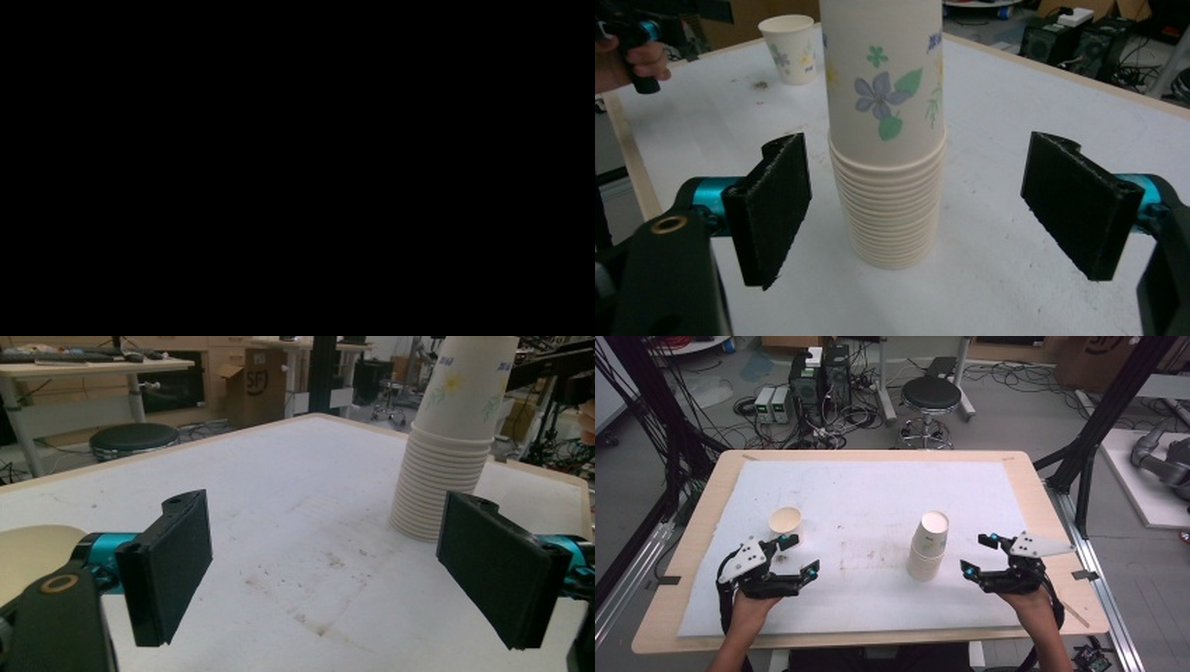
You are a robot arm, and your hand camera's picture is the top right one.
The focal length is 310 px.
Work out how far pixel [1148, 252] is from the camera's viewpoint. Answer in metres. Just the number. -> 0.230
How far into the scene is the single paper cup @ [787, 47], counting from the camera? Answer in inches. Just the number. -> 16.1
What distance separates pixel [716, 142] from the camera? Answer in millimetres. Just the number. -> 350
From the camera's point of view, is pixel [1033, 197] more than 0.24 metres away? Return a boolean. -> False
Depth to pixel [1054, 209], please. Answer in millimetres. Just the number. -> 92
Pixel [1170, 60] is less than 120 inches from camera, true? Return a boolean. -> True
